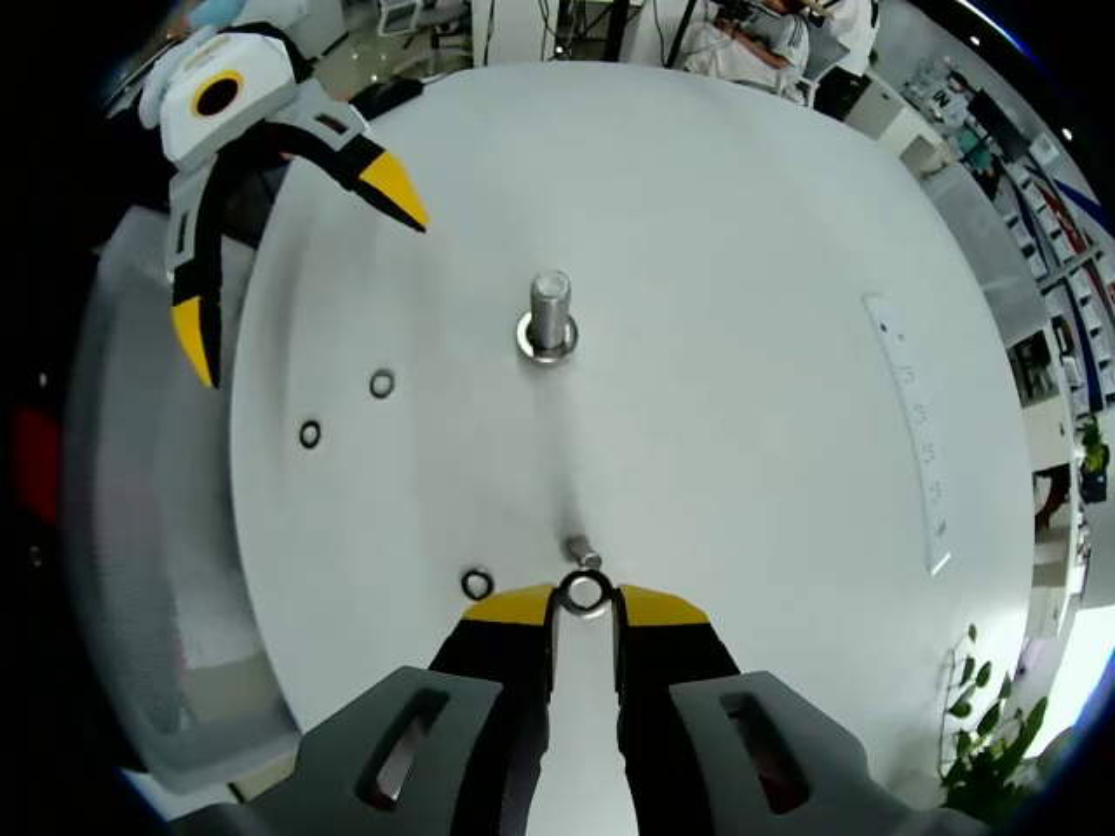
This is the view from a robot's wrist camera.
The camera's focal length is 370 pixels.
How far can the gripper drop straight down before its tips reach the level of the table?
2.8 inches
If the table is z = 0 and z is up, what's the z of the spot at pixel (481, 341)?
0.0 inches
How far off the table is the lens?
8.2 inches
